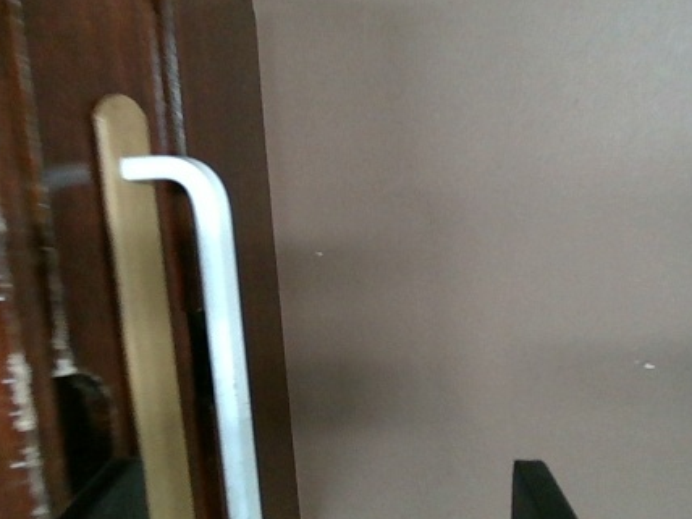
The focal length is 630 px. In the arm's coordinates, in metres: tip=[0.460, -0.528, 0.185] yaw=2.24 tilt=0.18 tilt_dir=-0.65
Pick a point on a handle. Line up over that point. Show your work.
Handle: pixel (219, 362)
Going straight down, the gripper lands at: (411, 318)
Gap right in the picture ≈ -0.046 m
Gap up in the picture ≈ 0.022 m, after correcting for the viewing angle (in raw pixels, the point is below the landing spot)
Picture right, in the arm's axes = (cos(yaw), sin(yaw)) = (cos(2.24), sin(2.24)) = (-0.620, 0.784)
Picture up, in the arm's axes = (-sin(yaw), cos(yaw)) = (-0.784, -0.620)
Move = gap right · picture right + gap up · picture up = -0.046 · (-0.620, 0.784) + 0.022 · (-0.784, -0.620) = (0.011, -0.050) m
Goal = tip + move = (0.460, -0.528) + (0.011, -0.050) = (0.471, -0.578) m
Distance to move = √(0.011² + (-0.050)²) = 0.051 m
Already lined up (within 0.02 m)? 0.051 ≥ 0.02, so no
